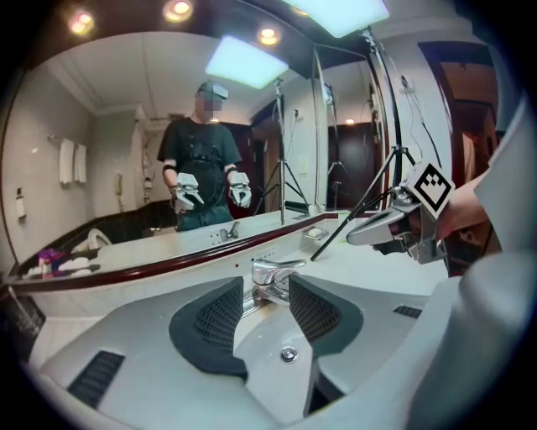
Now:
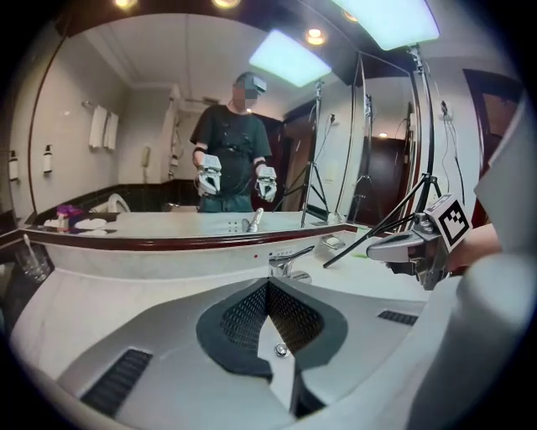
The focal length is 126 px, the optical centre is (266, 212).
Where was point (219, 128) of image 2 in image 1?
[185, 141]
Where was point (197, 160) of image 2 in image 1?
[168, 179]
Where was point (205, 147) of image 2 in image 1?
[174, 163]
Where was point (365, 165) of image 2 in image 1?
[335, 153]
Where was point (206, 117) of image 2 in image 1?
[170, 133]
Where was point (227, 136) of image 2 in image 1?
[194, 148]
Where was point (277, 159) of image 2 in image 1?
[250, 164]
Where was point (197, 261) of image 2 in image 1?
[178, 281]
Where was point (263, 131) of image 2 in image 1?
[230, 137]
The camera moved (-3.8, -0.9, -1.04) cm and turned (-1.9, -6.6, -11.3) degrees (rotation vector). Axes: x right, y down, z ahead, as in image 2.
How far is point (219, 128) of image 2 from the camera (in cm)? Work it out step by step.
In image 1: (185, 141)
Lens distortion: too large to triangulate
Estimated depth: about 69.6 cm
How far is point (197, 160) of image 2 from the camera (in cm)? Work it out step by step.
In image 1: (168, 179)
Lens distortion: too large to triangulate
Estimated depth: about 65.6 cm
